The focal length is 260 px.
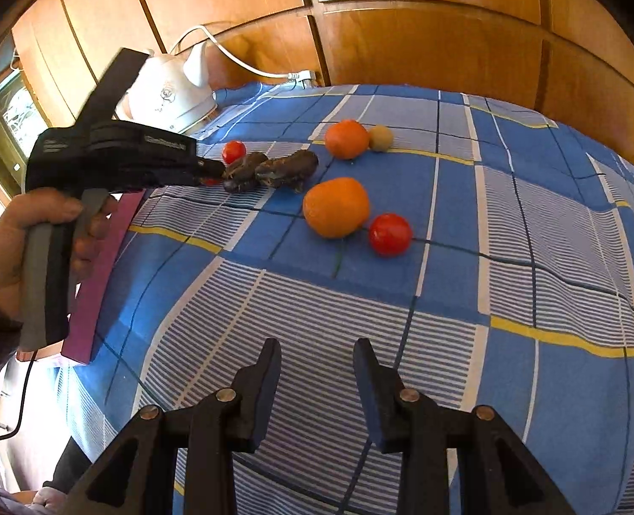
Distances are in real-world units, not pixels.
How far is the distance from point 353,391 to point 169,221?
0.213 m

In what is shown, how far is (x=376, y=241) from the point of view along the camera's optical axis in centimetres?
14.7

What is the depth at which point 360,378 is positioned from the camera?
3.70 inches

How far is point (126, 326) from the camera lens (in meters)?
0.153

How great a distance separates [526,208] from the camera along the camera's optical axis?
0.158 metres

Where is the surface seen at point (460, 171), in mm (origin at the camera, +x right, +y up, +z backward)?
(124, 77, -195)

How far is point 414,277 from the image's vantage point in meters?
0.143

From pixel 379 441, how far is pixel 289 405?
2.38 inches

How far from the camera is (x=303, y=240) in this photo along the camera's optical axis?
17.6 centimetres

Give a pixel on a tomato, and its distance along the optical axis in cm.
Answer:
(390, 235), 14.4 cm

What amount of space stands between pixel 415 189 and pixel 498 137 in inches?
6.27

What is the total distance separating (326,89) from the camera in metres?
0.368

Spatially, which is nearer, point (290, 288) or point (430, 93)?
point (290, 288)

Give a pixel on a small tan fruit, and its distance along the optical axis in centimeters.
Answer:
(381, 138), 21.9 centimeters

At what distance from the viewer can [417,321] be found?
127 mm

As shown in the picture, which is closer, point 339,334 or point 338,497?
point 338,497

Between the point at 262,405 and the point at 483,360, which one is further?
the point at 483,360

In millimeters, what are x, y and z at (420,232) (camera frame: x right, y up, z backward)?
(68, 17, -163)

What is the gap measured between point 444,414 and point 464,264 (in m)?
0.101
